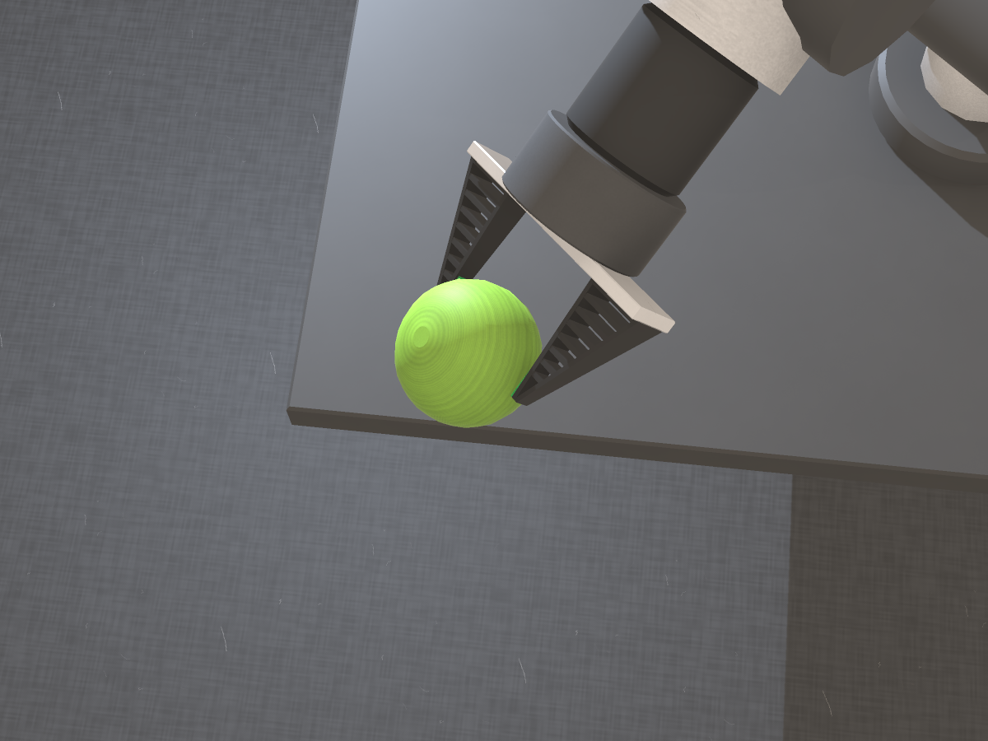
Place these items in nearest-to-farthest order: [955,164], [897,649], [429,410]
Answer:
[429,410]
[955,164]
[897,649]

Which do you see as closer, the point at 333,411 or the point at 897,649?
the point at 333,411

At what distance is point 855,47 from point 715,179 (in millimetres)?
405

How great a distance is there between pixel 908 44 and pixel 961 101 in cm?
6.0

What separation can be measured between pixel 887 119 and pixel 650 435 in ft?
0.863

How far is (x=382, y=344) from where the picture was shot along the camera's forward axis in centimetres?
94.5

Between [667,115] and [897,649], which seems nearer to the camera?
[667,115]

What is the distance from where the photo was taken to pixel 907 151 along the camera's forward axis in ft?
3.209

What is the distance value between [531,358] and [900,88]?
456 mm

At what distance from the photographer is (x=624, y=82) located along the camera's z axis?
0.590 metres

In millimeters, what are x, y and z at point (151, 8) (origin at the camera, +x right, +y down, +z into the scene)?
(-495, -522, 2184)

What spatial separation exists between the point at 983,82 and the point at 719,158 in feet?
0.568

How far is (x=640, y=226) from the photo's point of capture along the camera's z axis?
59.9 centimetres

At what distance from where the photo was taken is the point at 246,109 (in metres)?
2.118

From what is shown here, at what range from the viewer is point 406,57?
1.025 meters

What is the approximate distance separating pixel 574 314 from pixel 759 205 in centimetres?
40.3

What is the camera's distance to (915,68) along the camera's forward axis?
97.6 cm

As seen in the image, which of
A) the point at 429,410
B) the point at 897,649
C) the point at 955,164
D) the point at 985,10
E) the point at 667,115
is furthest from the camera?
the point at 897,649

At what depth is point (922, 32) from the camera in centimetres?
91.4

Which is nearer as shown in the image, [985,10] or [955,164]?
[985,10]

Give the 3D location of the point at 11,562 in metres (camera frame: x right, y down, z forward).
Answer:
(-0.598, 0.238, 1.874)

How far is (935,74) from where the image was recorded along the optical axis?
0.952 m

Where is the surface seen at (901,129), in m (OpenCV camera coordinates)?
(0.260, -0.154, 0.968)
